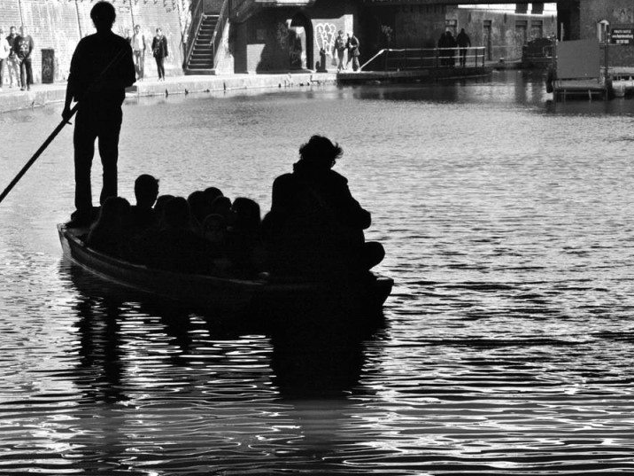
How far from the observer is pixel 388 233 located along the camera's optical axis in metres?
15.8

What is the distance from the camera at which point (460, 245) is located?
48.9 feet

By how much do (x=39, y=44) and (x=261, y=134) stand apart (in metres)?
26.0

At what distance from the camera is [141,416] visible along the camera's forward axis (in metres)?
8.12

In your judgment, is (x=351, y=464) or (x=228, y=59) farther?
(x=228, y=59)

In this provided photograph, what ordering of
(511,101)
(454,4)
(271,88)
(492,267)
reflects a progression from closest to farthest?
(492,267) → (511,101) → (271,88) → (454,4)

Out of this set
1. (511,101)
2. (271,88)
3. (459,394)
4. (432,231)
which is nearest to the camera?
(459,394)

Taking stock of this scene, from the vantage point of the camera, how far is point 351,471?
704 centimetres

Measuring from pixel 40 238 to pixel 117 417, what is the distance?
25.3ft

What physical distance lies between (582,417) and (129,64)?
810cm

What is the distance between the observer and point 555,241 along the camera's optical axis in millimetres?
15060

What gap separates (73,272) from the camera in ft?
43.5

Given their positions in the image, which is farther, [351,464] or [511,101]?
[511,101]

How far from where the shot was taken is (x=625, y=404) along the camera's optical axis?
8.32m

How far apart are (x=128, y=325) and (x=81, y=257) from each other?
266cm

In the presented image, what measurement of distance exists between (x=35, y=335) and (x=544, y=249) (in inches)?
217

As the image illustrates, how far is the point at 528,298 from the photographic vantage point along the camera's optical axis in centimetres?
1188

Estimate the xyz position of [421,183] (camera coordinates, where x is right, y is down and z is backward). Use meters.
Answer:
(1.31, -0.68, -20.94)

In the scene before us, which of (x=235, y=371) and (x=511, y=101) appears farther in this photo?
(x=511, y=101)

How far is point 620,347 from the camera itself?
992 centimetres

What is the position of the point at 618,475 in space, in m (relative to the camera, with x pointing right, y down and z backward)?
(1.25, 0.99, -6.94)

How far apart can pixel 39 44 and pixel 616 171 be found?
35.8 m

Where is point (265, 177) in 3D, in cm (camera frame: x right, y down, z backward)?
(-68, -79, -2184)
